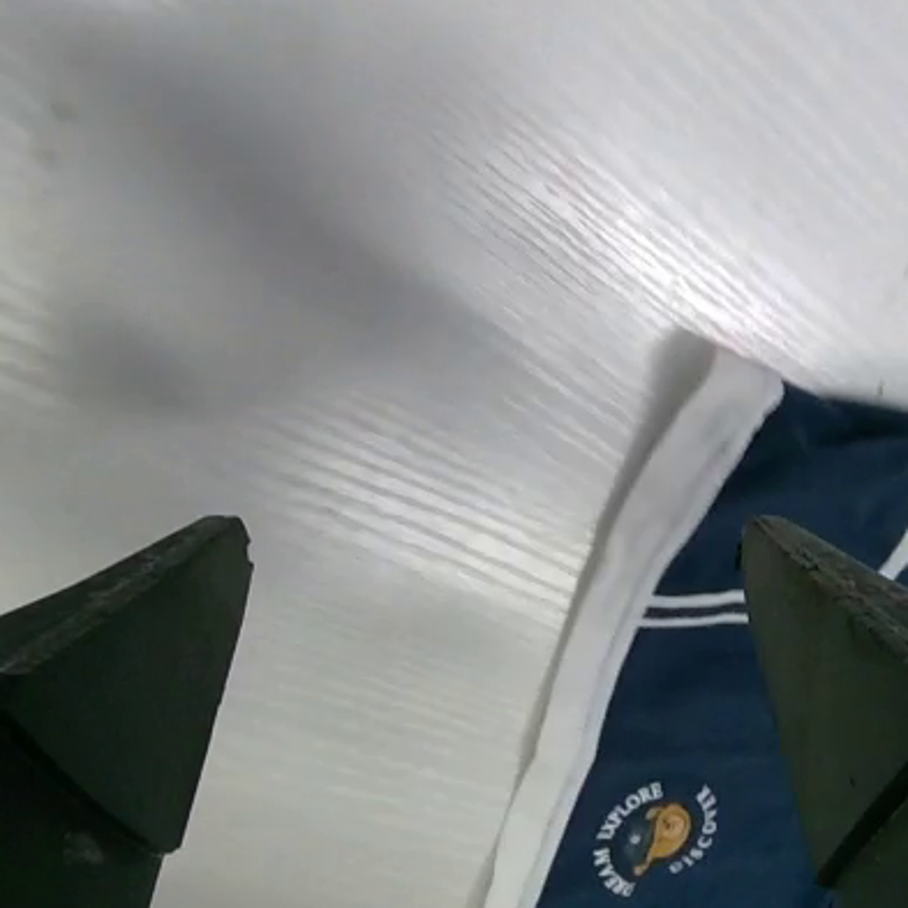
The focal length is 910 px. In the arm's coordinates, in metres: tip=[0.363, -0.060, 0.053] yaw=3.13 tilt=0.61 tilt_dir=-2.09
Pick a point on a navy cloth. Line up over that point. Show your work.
Navy cloth: at (685, 860)
Where the gripper would land: (433, 444)
Gap right in the image ≈ 0.070 m
Gap up in the image ≈ -0.142 m
Image right, in the arm's axes = (cos(yaw), sin(yaw)) = (cos(3.13), sin(3.13)) = (-1.000, 0.012)
Image up, in the arm's axes = (-sin(yaw), cos(yaw)) = (-0.012, -1.000)
Move = gap right · image right + gap up · image up = 0.070 · (-1.000, 0.012) + (-0.142) · (-0.012, -1.000) = (-0.068, 0.143) m
New position = tip + move = (0.363, -0.060) + (-0.068, 0.143) = (0.295, 0.083) m
Length of the move = √((-0.068)² + 0.143²) = 0.158 m
Lined up to begin with (within 0.02 m)? 0.158 ≥ 0.02, so no
